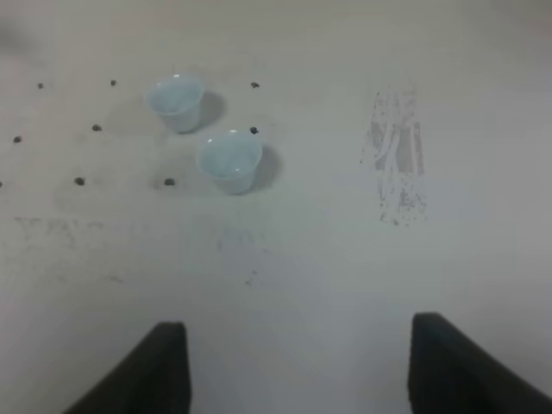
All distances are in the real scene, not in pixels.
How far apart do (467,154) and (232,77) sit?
262mm

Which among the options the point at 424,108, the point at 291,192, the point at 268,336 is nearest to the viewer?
the point at 268,336

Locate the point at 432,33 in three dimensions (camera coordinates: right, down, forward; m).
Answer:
(0.176, -0.199, 0.603)

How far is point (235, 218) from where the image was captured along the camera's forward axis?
461mm

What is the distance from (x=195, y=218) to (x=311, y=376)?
173mm

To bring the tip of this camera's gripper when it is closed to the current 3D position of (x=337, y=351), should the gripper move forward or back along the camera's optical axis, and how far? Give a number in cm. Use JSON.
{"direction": "forward", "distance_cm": 26.1}

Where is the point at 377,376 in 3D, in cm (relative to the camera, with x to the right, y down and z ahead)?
(6.9, 11.7, 36.8)

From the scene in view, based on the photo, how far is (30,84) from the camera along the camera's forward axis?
23.42 inches

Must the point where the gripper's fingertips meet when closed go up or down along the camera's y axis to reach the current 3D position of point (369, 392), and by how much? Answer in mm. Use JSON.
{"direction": "down", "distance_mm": 96}

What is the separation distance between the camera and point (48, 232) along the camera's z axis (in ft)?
1.529

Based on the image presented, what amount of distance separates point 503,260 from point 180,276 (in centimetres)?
25.8

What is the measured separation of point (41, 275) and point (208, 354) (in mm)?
162

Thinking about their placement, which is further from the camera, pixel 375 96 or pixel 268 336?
pixel 375 96

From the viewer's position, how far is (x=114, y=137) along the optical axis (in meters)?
0.534

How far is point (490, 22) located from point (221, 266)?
16.84 inches

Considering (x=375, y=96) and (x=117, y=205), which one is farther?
(x=375, y=96)

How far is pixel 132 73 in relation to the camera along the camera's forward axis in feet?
1.954

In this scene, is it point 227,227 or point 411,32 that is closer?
point 227,227

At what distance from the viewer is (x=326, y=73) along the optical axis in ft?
1.880

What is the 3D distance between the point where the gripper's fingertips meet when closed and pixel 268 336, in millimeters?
279

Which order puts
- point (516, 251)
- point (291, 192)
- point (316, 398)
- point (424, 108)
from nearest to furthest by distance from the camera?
point (316, 398) < point (516, 251) < point (291, 192) < point (424, 108)

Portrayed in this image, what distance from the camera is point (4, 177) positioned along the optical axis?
511 millimetres

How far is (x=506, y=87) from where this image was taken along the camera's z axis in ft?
1.771

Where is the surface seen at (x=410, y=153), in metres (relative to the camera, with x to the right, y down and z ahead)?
(0.125, -0.051, 0.494)

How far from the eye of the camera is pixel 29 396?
0.087 m

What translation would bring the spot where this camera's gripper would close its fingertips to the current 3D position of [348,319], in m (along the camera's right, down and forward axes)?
(0.051, 0.054, 0.275)

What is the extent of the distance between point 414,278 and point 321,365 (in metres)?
0.102
